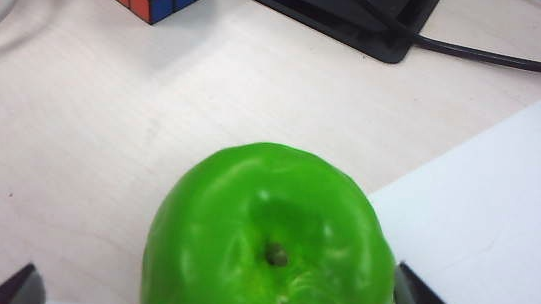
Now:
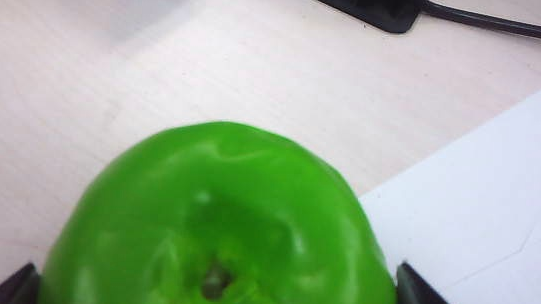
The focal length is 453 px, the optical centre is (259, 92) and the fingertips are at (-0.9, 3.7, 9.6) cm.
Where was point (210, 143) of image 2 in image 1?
[258, 159]
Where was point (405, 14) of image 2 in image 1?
[399, 46]
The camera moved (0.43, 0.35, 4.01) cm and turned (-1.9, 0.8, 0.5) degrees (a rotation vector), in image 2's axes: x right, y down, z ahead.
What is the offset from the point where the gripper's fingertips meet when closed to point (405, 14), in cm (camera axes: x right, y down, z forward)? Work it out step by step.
Match in image 1: (399, 46)
Lens distortion: small
With the camera's turn undone = (399, 46) rotated by (1.9, -0.8, -0.5) degrees = (392, 30)
Parallax in y = 30 − 14 = 16 px
Pixels from centre = 30 − 92 = -62 px
Depth = (focal length × move down − pixels from centre × move ahead) ÷ parallax = (453 × 0.35 − (-62) × 4.01) ÷ 16 = (158.55 − (-248.62)) ÷ 16 = 407.17 ÷ 16 = 25.4 cm
Right of the camera = (x − centre x) × depth ÷ focal length = (405 − 259) × 25.4 ÷ 453 = 8.2 cm
Down from the camera = (y − centre y) × depth ÷ focal length = (14 − 92) × 25.4 ÷ 453 = -4.4 cm
From the fingertips = (right, down, depth) − fingertips = (8.2, -4.4, 25.4) − (-0.9, 3.7, 9.6) = (9.1, -8.1, 15.8) cm
Would the fingertips close on that exact spot? no
